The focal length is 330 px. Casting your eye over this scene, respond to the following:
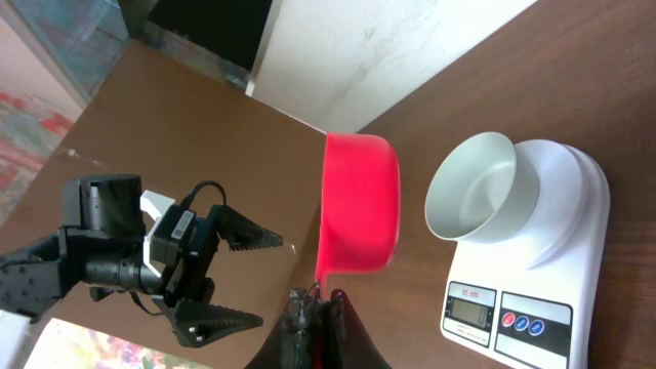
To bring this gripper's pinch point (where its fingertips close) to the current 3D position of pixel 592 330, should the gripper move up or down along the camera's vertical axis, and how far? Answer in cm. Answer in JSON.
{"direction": "down", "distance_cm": 8.0}

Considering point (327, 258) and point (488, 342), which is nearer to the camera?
point (327, 258)

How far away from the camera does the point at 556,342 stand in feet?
0.856

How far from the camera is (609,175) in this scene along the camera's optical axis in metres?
0.297

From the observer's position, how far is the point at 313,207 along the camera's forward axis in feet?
3.674

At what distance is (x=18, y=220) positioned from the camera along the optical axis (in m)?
0.863

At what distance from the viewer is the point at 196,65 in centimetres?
111.4

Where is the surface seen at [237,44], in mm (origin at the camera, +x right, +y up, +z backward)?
(-280, 445, -1056)

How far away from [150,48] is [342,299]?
3.970ft

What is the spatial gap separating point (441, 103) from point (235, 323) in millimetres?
544

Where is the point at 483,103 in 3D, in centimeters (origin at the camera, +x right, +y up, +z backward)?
(24.9, 12.8, -52.2)

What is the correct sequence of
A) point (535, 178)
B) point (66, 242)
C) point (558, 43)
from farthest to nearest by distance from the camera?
point (558, 43) > point (66, 242) > point (535, 178)

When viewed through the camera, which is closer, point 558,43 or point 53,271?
point 53,271

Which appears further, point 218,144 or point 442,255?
point 218,144

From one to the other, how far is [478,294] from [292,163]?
2.777 ft

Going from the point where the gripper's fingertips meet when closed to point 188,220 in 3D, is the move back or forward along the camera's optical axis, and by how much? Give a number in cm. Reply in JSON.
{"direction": "forward", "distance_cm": 20.1}

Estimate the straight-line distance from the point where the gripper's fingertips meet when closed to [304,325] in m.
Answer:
0.026

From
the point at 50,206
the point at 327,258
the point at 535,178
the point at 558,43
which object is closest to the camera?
the point at 327,258

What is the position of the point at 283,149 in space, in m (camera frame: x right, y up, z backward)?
(-0.141, 0.118, -1.124)

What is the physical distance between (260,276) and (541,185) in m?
0.874

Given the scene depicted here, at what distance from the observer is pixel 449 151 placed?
550 millimetres

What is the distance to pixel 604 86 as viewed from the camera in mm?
342

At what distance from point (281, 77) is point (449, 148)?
22.72 inches

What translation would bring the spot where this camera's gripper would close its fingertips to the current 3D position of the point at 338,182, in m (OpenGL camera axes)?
(0.005, 0.035, -0.019)

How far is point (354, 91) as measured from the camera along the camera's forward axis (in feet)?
2.922

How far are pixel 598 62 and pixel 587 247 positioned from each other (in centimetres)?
22.6

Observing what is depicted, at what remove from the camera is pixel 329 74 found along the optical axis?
86.1 centimetres
